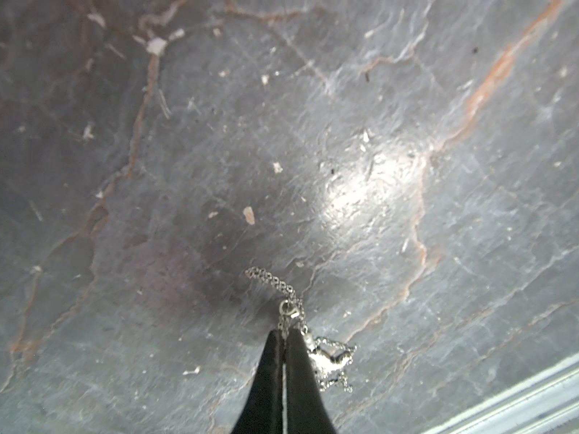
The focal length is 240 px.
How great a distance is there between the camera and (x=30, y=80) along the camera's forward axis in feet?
0.216

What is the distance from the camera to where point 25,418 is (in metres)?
0.108

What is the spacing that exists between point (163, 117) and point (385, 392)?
0.501ft

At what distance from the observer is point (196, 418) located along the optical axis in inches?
4.71

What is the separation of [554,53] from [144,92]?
130mm

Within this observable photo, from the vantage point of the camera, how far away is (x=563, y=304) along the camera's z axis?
0.120 m

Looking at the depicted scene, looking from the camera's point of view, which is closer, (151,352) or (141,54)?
(141,54)

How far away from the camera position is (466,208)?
0.096 metres

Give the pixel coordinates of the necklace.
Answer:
(328, 358)

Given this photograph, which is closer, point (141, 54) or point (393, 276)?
point (141, 54)

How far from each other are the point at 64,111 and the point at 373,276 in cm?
11.8

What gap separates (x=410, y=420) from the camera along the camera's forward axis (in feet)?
0.452

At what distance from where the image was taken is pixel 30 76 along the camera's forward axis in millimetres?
65

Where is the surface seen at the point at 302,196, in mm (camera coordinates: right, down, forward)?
(5, -7, 87)

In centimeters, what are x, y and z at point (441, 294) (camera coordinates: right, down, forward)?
(6.7, 3.2, 10.9)

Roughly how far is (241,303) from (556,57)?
136mm

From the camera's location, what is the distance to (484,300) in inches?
4.46

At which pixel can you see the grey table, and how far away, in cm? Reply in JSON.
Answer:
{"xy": [384, 187], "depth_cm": 8.9}
